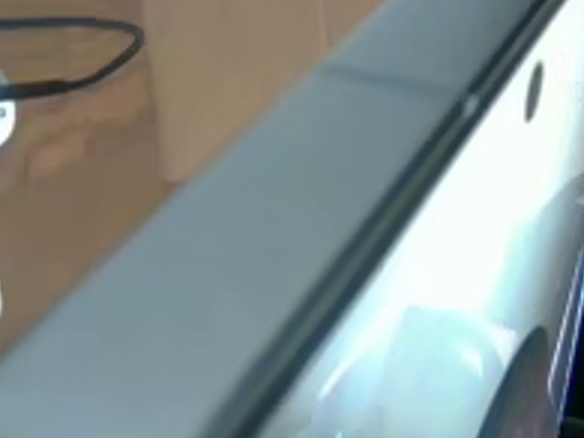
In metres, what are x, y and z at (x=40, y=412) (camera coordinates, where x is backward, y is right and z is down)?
(-0.048, -0.012, 0.009)

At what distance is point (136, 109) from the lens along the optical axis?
0.892m

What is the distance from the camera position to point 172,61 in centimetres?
92.9

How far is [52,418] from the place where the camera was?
0.048 m

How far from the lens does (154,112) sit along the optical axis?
36.82 inches

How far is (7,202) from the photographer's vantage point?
65.4 centimetres

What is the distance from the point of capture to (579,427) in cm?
18.7

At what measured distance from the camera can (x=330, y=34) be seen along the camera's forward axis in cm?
89.0

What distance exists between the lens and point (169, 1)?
0.918 m

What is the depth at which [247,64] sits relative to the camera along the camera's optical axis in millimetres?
914
